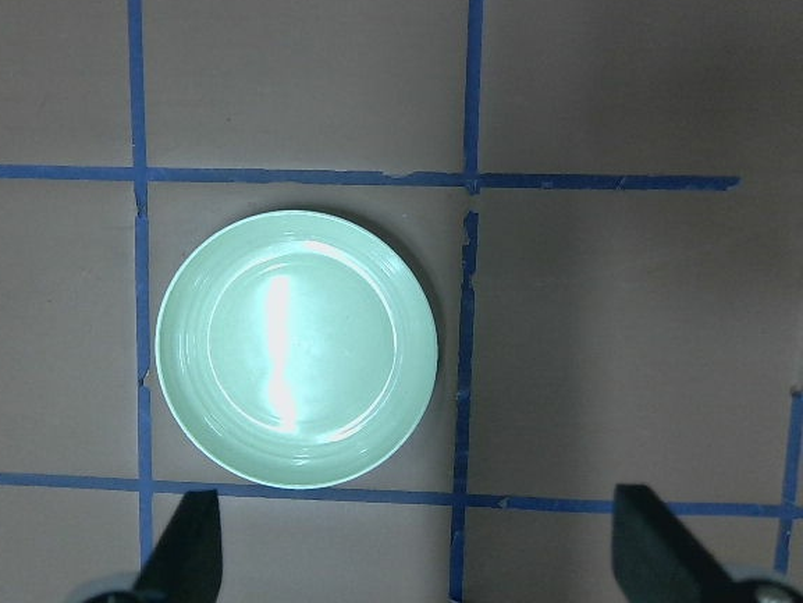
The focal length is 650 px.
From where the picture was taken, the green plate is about 48.1 cm away.
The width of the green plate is 20.7 cm.
